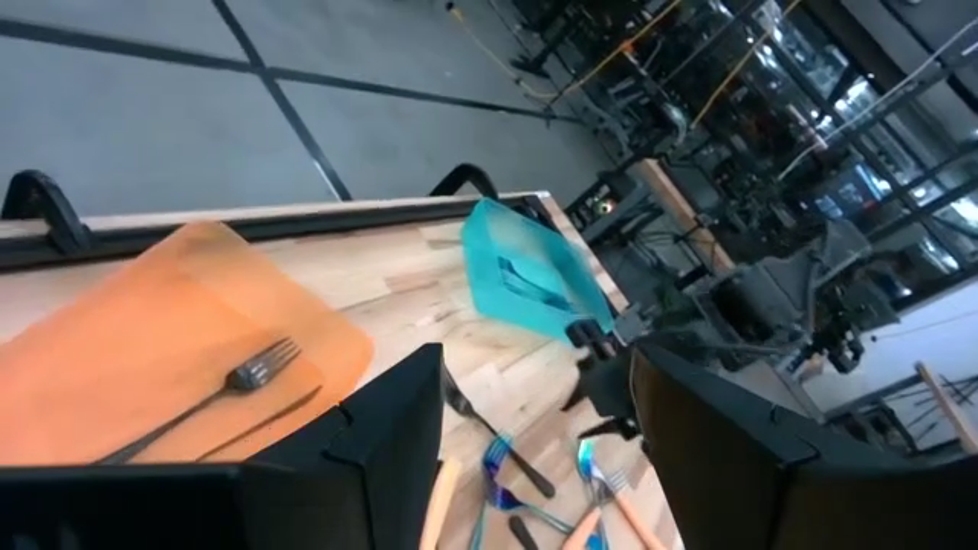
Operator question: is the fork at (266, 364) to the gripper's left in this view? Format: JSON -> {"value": true}
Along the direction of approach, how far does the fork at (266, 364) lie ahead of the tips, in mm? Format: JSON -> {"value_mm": 271}
